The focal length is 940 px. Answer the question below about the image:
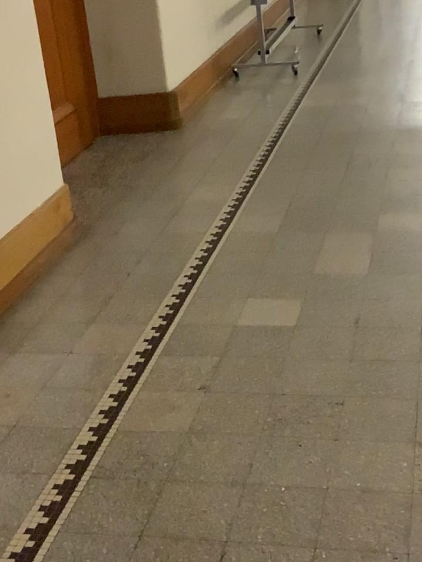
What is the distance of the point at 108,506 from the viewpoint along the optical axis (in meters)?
2.33

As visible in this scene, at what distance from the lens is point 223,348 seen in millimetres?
2979

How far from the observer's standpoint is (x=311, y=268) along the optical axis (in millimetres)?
3429

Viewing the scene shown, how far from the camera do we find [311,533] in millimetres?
2158

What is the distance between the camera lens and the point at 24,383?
9.53 feet

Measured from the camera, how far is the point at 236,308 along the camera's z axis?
3.22 m

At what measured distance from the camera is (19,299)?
3455mm

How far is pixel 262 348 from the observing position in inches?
116

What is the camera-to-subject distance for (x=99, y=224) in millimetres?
4064

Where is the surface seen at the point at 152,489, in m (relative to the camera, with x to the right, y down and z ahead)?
(-0.14, 0.50, 2.37)
